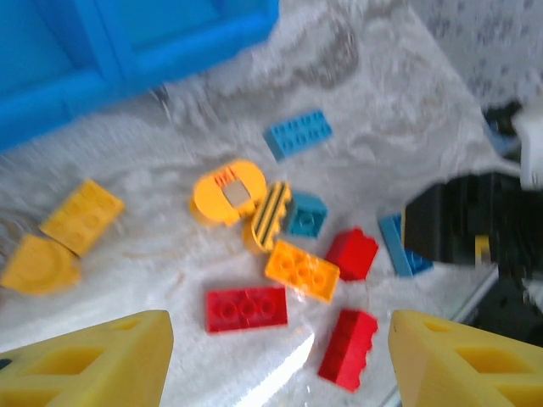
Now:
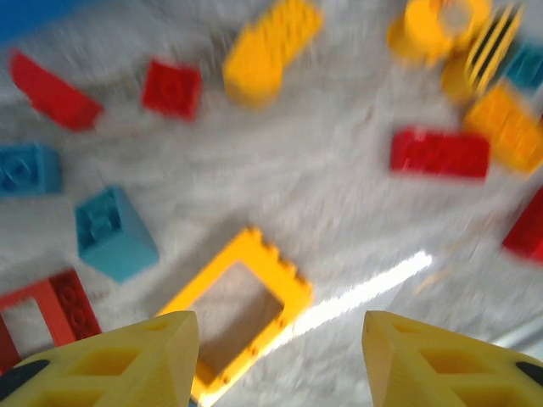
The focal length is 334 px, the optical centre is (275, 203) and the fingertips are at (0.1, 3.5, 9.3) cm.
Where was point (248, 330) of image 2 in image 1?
out of view
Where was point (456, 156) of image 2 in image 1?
[258, 306]
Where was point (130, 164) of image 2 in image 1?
out of view
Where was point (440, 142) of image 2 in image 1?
[243, 296]
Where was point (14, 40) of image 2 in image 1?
out of view
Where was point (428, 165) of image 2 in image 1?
[234, 320]
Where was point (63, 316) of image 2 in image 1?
out of view
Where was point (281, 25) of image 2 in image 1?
[77, 215]
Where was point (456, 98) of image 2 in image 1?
[256, 251]
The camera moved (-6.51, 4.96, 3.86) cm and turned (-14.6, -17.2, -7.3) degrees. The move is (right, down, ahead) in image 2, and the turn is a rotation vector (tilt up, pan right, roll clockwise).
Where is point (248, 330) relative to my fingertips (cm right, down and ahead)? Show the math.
Same point in image 1: out of view, so can't triangulate
Depth ≈ 24.0 cm
Right of the camera = (x − centre x) × depth / focal length = (248 − 275) × 24.0 / 334 = -1.9 cm
Down from the camera = (y − centre y) × depth / focal length = (330 − 203) × 24.0 / 334 = 9.1 cm
Offset = (right, down, depth) − fingertips = (-1.9, 9.1, 24.0) − (0.1, 3.5, 9.3) = (-2.0, 5.6, 14.7) cm
Between the fingers? no
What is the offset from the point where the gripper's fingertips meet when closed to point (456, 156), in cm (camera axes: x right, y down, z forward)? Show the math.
Same point in image 1: (258, 306)
Lens distortion: small
With the camera's turn undone = (258, 306) rotated by (14.6, 17.2, 7.3) degrees = (351, 222)
Parallax in x = 351 − 456 = -105 px
Pixels from centre = 351 − 275 = 76 px
Depth = (focal length × move right − pixels from centre × move ahead) / parallax = (334 × (-6.51) − 76 × 3.86) / (-105) = (-2174.34 − 293.36) / (-105) = -2467.7 / (-105) = 23.5 cm
Right of the camera ≈ 12.9 cm
Down from the camera ≈ -3.4 cm
Offset = (right, down, depth) − fingertips = (12.9, -3.4, 23.5) − (0.1, 3.5, 9.3) = (12.8, -6.9, 14.2) cm
Between the fingers? no
